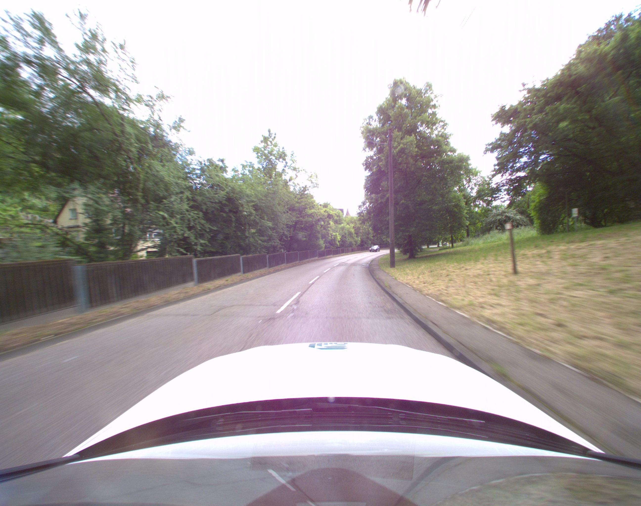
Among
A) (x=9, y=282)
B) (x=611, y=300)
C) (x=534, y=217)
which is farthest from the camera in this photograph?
(x=534, y=217)

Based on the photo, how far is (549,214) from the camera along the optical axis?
2149 centimetres

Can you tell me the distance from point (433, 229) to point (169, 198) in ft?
69.7

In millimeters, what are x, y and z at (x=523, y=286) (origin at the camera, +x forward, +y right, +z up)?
(6360, 5271, -926)

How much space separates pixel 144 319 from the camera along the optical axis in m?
5.58

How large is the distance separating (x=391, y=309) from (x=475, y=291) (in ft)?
8.76

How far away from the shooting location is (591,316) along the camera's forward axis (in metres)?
4.01

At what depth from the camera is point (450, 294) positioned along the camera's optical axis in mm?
7027

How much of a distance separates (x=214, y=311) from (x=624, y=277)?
9.37 metres

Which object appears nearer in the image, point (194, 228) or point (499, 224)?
point (194, 228)

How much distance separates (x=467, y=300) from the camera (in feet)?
19.6

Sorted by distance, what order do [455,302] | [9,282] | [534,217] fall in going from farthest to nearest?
[534,217]
[455,302]
[9,282]

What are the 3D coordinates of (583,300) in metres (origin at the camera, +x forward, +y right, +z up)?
(4.71, 5.08, -0.94)

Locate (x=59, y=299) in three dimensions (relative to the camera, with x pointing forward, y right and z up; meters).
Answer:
(4.69, -5.20, -0.92)

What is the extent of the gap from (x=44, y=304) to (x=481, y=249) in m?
21.7

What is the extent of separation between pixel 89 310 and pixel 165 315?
142 centimetres

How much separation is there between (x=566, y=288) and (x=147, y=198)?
66.7ft

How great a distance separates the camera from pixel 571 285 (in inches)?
221

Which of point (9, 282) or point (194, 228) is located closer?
point (9, 282)

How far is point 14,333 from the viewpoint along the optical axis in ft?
12.9

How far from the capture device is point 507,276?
7.78 meters

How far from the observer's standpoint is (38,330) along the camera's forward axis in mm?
4158

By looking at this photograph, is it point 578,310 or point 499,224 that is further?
point 499,224
